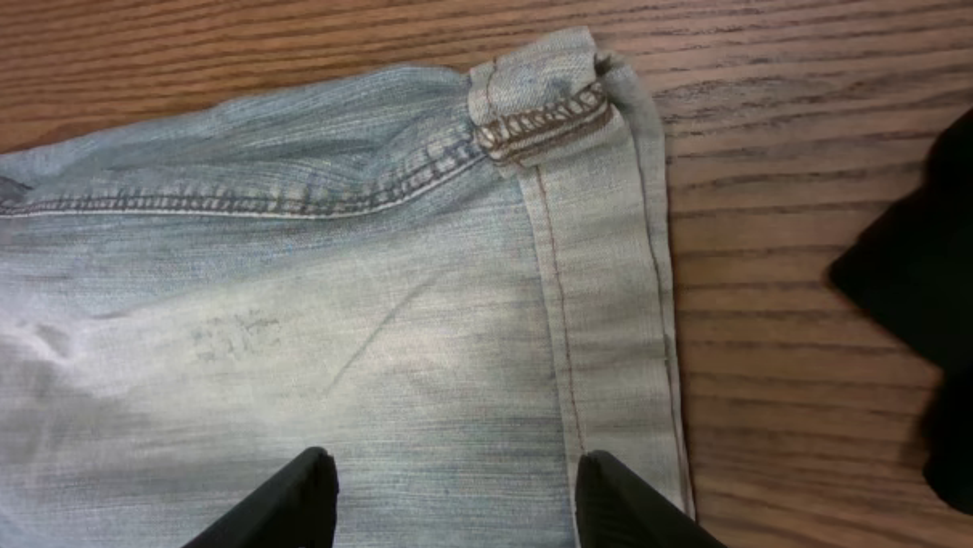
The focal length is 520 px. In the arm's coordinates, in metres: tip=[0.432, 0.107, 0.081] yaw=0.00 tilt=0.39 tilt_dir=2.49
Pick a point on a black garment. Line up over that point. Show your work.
Black garment: pixel (903, 274)
Spot straight below the gripper: (530, 353)
Offset right in the image ≈ 0.094 m
Offset up in the image ≈ 0.032 m
Image right, in the arm's axes = (cos(yaw), sin(yaw)) = (cos(0.00), sin(0.00)) = (1.000, 0.000)
Image up, in the arm's axes = (-sin(yaw), cos(yaw)) = (0.000, 1.000)
Move = offset right × image right + offset up × image up = 0.094 × (1.000, 0.000) + 0.032 × (0.000, 1.000) = (0.094, 0.032) m
Goal = tip + move = (0.432, 0.107) + (0.094, 0.032) = (0.526, 0.139) m
Length of the move = √(0.094² + 0.032²) = 0.099 m
Already lined up (within 0.02 m)? 0.099 ≥ 0.02, so no
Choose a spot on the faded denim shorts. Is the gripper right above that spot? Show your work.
Faded denim shorts: pixel (339, 265)
Spot straight below the gripper: (530, 353)
Offset right in the image ≈ -0.065 m
Offset up in the image ≈ 0.026 m
Image right, in the arm's axes = (cos(yaw), sin(yaw)) = (cos(0.00), sin(0.00)) = (1.000, 0.000)
Image up, in the arm's axes = (-sin(yaw), cos(yaw)) = (0.000, 1.000)
Move = offset right × image right + offset up × image up = -0.065 × (1.000, 0.000) + 0.026 × (0.000, 1.000) = (-0.065, 0.026) m
Goal = tip + move = (0.432, 0.107) + (-0.065, 0.026) = (0.367, 0.133) m
Length of the move = √((-0.065)² + 0.026²) = 0.070 m
Lined up (within 0.02 m)? 0.070 ≥ 0.02, so no
